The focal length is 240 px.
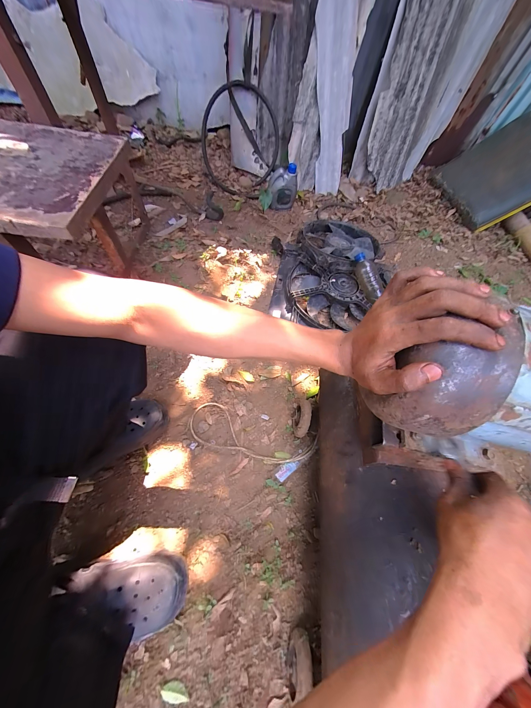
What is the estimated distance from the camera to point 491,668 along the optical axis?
152 millimetres

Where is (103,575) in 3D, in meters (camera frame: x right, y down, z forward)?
(-0.290, 0.397, 0.425)

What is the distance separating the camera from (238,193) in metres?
1.22

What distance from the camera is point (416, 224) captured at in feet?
3.94

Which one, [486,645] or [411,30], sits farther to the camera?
[411,30]

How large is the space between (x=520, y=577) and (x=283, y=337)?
262 mm

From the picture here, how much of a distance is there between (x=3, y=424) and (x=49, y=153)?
1.519ft

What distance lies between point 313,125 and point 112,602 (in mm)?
1695

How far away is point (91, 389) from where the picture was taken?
0.34 meters

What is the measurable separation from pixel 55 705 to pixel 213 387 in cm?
52.4

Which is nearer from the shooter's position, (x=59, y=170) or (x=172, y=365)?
(x=59, y=170)

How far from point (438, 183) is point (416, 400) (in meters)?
1.64

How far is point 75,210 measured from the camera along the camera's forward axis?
1.189 feet

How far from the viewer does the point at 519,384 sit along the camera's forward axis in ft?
0.65

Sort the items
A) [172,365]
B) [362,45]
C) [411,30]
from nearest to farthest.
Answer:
1. [172,365]
2. [411,30]
3. [362,45]

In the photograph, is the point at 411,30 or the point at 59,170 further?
the point at 411,30

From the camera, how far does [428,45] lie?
0.91m

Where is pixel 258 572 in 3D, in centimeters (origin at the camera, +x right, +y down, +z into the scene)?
(-1.5, 45.7, 49.7)

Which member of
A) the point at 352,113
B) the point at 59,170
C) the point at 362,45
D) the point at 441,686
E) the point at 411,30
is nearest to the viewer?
the point at 441,686

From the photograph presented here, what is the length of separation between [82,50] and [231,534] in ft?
3.79

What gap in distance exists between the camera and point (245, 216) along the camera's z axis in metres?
1.13

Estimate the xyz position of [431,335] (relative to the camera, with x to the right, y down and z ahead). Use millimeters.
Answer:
(135, -15, 192)

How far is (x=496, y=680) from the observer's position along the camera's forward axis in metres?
0.15
